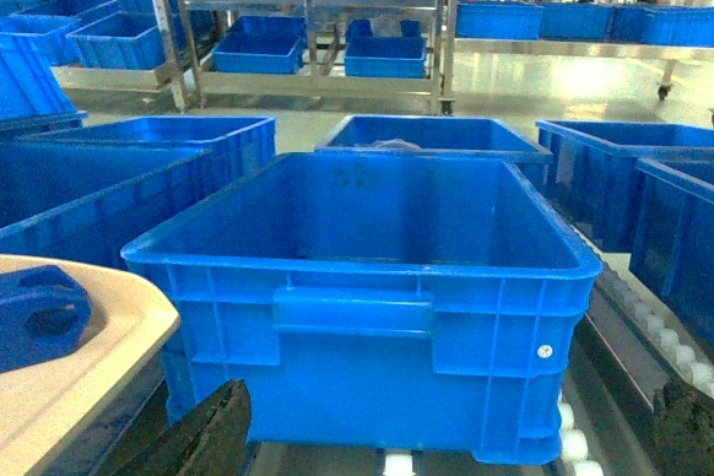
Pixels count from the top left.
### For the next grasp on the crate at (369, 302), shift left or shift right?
Left, no doubt.

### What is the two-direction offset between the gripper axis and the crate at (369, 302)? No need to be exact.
Go 0.03 metres left and 0.09 metres down.

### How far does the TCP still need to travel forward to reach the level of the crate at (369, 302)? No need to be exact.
About 0.18 metres.

